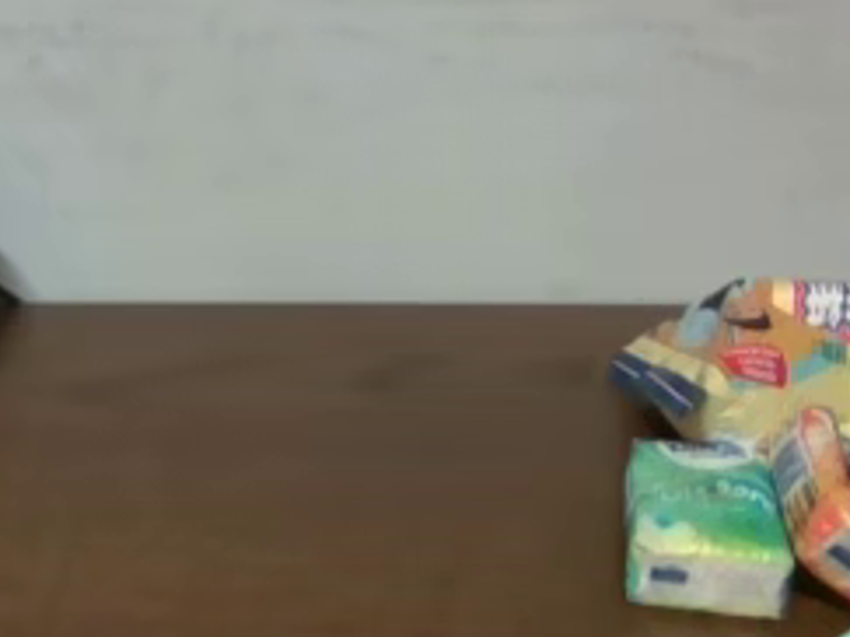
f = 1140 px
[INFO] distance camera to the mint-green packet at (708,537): 381 mm
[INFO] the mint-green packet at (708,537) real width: 52 mm
